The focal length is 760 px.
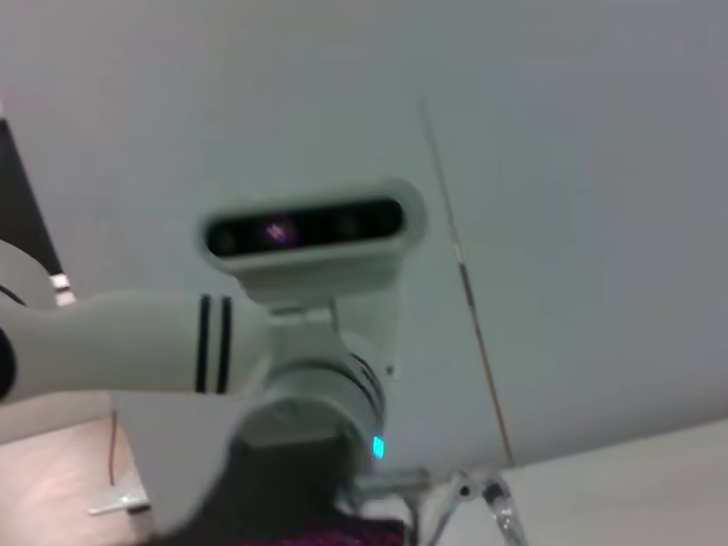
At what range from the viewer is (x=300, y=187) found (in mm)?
738

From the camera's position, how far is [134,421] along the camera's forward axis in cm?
78.9

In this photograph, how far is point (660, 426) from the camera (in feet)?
2.579

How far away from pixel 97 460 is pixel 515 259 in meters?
2.114

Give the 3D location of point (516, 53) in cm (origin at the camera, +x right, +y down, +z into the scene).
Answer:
(14.2, -20.4, 70.8)

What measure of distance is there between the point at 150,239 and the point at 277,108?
180mm

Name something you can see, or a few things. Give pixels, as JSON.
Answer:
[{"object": "glasses", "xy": [500, 516]}]

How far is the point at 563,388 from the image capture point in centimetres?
77.5

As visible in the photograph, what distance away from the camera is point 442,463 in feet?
2.610

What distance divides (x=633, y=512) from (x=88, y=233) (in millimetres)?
571

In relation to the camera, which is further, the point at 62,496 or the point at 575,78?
the point at 62,496

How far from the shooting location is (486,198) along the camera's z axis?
2.413 feet

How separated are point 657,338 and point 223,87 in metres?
0.492

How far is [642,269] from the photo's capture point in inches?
29.48

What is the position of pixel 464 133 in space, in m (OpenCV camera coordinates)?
(0.095, -0.133, 0.724)

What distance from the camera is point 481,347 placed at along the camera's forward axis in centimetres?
76.5
